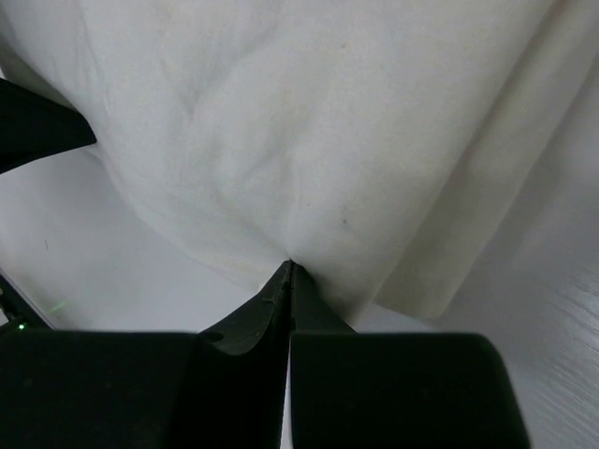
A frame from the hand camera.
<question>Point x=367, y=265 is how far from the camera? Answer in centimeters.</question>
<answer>~11.5 cm.</answer>
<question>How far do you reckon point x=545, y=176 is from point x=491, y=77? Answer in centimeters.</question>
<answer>~3.2 cm.</answer>
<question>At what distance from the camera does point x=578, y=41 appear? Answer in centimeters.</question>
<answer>~7.2 cm.</answer>
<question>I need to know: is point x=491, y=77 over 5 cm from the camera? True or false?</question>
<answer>True.</answer>
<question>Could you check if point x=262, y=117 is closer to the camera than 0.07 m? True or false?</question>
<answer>False.</answer>
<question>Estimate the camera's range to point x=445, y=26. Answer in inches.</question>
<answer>~2.9 in.</answer>
